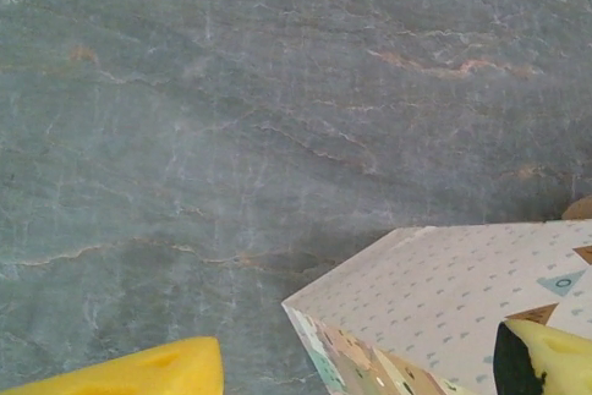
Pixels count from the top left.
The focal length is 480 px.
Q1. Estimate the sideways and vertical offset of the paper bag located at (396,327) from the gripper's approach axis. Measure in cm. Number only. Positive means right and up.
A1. (+1.7, -7.9)

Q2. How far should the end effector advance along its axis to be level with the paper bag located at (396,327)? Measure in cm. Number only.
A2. 8.7

